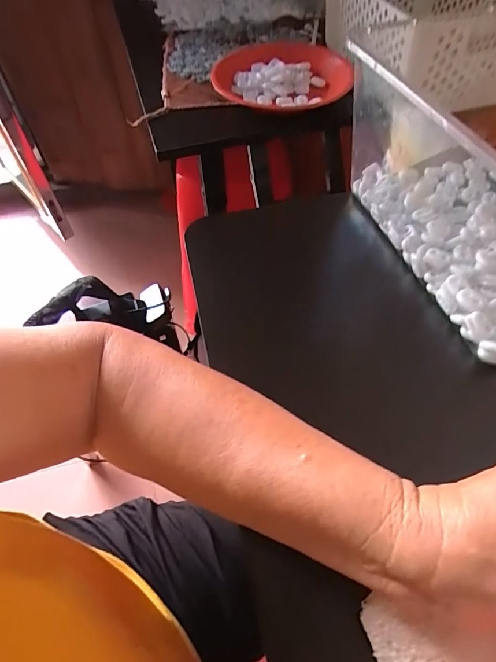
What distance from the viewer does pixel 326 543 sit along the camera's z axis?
19.7cm

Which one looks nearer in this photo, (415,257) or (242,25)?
(415,257)

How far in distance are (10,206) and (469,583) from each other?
6.299ft

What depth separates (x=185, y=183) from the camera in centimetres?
99.0

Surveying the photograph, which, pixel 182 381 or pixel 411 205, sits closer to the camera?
pixel 182 381

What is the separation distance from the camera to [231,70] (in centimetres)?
60.4

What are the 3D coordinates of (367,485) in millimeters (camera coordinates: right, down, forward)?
(56, 73, 189)

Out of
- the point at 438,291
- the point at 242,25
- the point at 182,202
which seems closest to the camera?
the point at 438,291

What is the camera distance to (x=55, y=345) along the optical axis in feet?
0.79

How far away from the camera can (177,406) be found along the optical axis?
0.767 feet

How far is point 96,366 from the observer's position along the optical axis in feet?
0.82

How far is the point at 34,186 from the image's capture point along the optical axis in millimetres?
1342

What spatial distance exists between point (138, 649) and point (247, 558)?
183 mm

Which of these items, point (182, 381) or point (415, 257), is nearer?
point (182, 381)

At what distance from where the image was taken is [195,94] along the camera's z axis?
1.958ft

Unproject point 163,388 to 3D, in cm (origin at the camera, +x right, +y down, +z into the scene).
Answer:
(-5.1, 3.5, 24.2)

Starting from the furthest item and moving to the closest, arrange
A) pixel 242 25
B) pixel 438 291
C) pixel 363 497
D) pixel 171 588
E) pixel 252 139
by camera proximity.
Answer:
1. pixel 242 25
2. pixel 252 139
3. pixel 171 588
4. pixel 438 291
5. pixel 363 497

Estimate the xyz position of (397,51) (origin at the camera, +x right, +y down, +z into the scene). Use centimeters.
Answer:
(18.2, -34.1, 49.0)

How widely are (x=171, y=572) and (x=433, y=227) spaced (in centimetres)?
42.4

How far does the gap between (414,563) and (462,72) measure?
1.841 ft

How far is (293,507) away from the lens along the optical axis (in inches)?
7.76

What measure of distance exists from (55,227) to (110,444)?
133.2 cm

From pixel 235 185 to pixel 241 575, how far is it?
776mm
